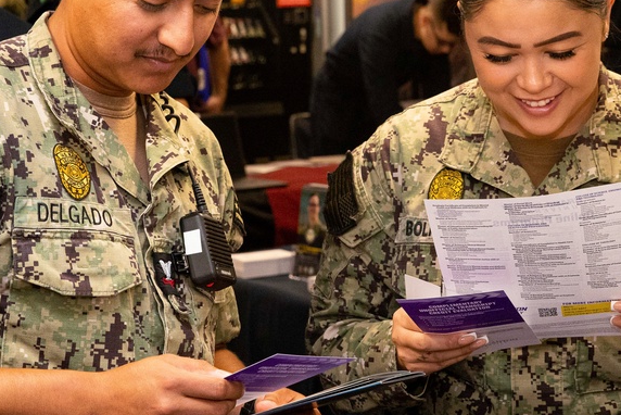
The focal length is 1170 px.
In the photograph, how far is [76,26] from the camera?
1.72 metres

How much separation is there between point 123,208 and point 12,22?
172cm

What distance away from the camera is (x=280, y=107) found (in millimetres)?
11430

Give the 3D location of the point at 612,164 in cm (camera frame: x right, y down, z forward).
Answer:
(53, -7, 203)

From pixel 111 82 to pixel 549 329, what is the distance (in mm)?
798

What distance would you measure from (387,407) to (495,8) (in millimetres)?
715

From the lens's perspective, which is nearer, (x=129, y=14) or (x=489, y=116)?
(x=129, y=14)

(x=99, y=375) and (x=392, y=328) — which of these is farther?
(x=392, y=328)

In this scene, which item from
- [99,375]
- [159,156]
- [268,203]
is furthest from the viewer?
[268,203]

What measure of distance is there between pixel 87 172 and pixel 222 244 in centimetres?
25

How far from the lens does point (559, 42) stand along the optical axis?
1.92 m

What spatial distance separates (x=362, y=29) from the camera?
6167mm

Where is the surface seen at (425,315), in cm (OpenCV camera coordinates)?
(17, 16, 177)

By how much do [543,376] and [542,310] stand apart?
0.60 ft

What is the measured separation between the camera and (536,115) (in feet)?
6.47

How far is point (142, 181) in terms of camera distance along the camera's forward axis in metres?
1.79

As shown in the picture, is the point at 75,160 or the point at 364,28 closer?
the point at 75,160

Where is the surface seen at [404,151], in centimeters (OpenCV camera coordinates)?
(17, -10, 211)

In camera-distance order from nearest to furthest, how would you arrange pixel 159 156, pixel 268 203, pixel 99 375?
1. pixel 99 375
2. pixel 159 156
3. pixel 268 203

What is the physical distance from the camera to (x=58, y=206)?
1664mm

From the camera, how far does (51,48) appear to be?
1762 millimetres

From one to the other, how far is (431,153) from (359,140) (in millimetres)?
4226

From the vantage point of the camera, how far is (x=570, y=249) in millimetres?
1807
